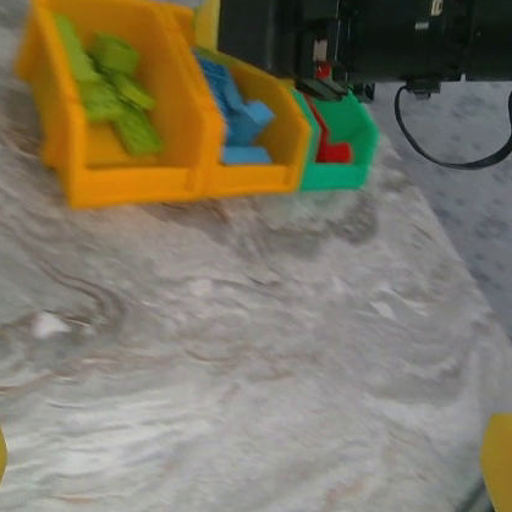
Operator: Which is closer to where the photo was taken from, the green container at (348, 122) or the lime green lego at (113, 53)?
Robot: The lime green lego is nearer the lens.
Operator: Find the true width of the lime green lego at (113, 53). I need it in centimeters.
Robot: Best guess: 4.3 cm.
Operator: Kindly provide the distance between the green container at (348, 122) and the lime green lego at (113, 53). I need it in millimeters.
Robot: It's about 289 mm.
